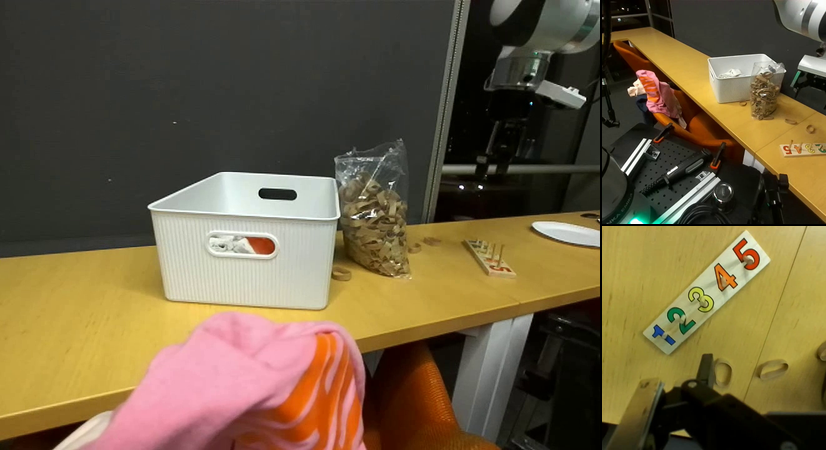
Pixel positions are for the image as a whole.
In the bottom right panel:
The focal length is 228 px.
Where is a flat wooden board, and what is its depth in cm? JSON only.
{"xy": [689, 303], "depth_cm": 33.4}
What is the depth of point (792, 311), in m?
0.36
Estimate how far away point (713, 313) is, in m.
0.34
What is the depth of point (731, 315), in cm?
35.4
